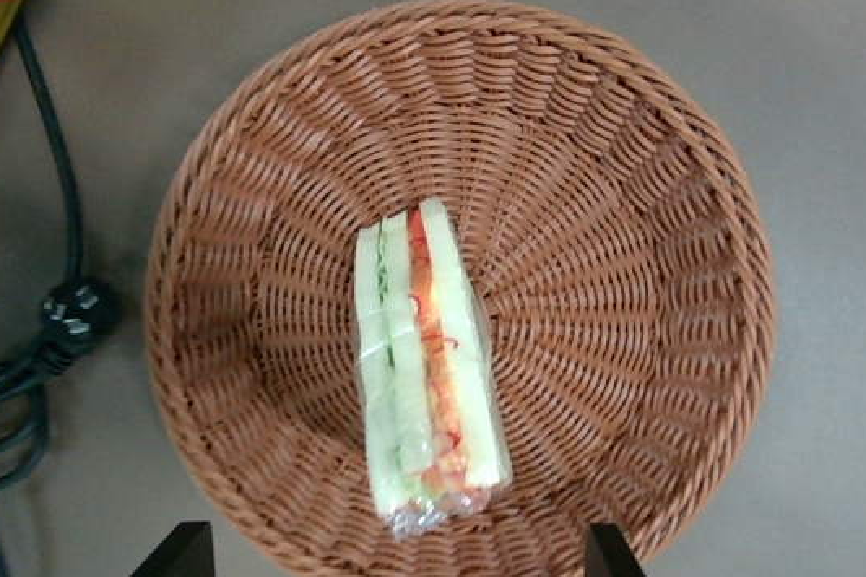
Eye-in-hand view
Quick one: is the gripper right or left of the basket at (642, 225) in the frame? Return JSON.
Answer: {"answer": "left"}
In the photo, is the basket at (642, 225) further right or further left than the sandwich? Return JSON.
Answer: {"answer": "right"}
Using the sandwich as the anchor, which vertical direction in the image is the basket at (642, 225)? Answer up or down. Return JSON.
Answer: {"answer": "up"}
